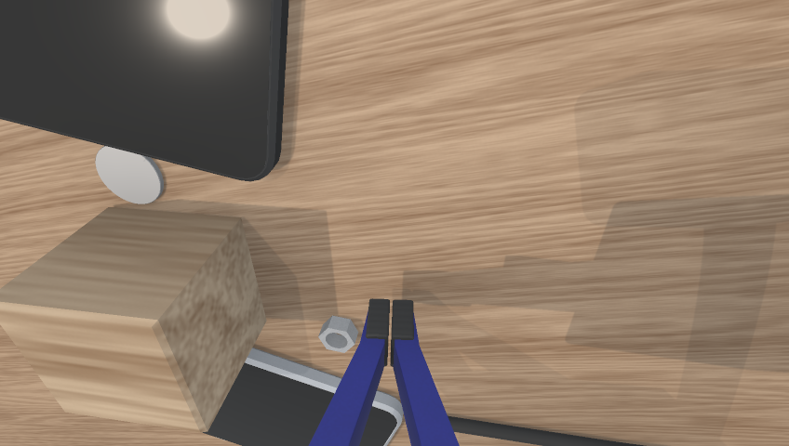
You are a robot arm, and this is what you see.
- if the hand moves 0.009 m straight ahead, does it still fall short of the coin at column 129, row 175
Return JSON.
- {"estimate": true}
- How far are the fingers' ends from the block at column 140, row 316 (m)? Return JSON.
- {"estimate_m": 0.074}
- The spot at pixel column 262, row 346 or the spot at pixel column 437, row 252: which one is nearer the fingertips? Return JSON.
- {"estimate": "spot at pixel column 437, row 252"}
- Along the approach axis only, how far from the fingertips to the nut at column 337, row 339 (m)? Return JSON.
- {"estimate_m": 0.014}
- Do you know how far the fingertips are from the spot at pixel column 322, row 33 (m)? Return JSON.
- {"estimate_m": 0.090}
